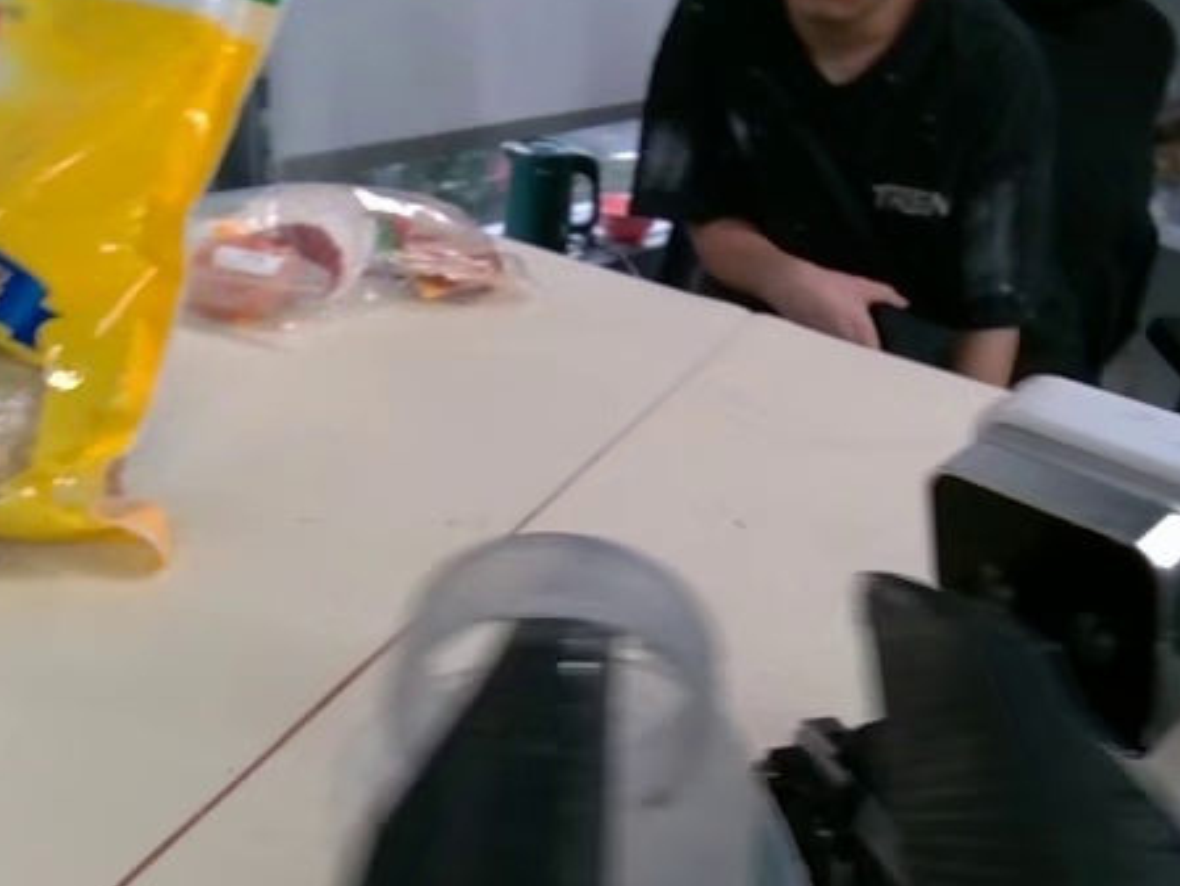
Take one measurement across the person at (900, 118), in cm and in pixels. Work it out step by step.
Real size: about 41.8 cm
Edge pixels: (658, 48), (1051, 163)
Apparent size = sqrt((1051 - 658)^2 + (163 - 48)^2) = 409 px
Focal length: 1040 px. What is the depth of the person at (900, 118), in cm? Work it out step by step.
Depth = focal length * real size / apparent size = 1040 * 41.8 / 409 = 106.3 cm
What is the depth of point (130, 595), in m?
0.397
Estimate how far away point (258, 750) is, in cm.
34.4
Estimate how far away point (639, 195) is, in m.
1.143
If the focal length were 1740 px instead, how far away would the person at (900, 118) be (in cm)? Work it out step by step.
Depth = focal length * real size / apparent size = 1740 * 41.8 / 409 = 177.8 cm
